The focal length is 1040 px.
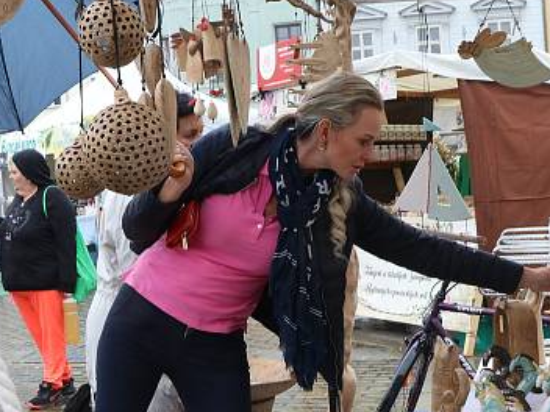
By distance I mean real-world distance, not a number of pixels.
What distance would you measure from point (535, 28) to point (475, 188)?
21.5 meters

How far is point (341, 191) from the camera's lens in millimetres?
2415

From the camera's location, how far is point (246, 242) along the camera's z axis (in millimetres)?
2342

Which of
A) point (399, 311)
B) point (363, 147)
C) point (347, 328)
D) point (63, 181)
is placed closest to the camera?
point (63, 181)

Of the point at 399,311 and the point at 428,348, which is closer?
the point at 428,348

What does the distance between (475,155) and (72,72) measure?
5.72m

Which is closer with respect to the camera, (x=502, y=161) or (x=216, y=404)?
(x=216, y=404)

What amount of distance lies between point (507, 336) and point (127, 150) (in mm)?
2124

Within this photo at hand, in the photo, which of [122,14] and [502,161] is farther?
[502,161]

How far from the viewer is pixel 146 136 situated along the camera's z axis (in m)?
1.74

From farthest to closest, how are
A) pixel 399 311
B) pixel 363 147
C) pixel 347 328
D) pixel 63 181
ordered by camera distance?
pixel 399 311 > pixel 347 328 > pixel 363 147 > pixel 63 181

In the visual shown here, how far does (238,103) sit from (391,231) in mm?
586

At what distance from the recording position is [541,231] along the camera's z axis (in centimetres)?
763

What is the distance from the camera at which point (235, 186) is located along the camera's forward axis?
230cm

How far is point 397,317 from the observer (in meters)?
7.85

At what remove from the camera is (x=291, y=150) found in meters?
2.31

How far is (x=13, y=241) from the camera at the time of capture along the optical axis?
612cm

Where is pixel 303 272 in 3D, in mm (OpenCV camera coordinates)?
(65, 148, 2309)

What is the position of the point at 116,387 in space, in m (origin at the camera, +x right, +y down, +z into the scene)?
(-0.37, 0.43, 2.42)

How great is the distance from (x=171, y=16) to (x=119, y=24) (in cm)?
2610

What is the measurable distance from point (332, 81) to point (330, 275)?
0.44 meters

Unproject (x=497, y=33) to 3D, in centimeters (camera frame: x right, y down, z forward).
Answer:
(113, -87, 528)

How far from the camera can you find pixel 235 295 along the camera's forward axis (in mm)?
2397
